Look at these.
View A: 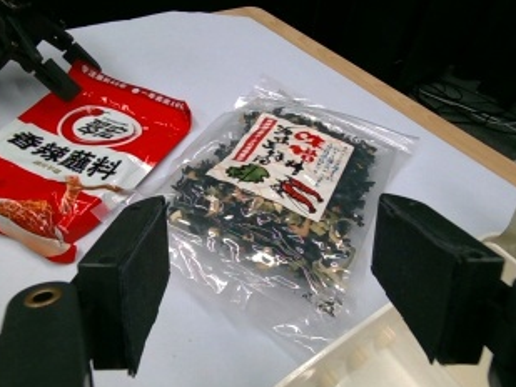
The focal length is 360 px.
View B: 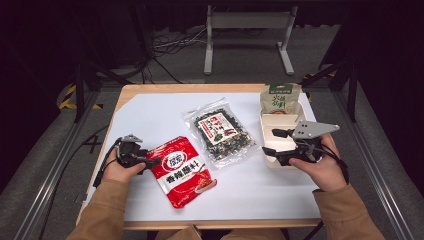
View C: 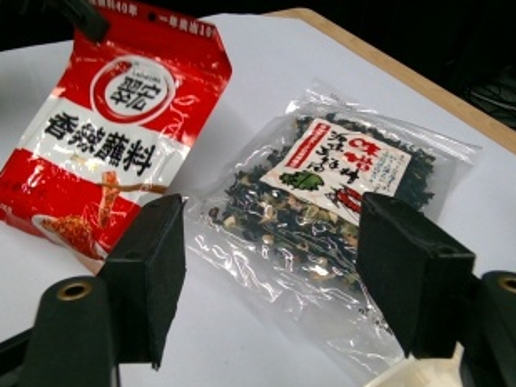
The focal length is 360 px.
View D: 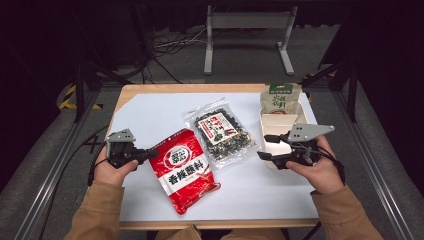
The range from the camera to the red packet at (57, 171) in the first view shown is 30.1 cm.
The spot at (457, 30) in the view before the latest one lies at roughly 139.9 cm from the camera.
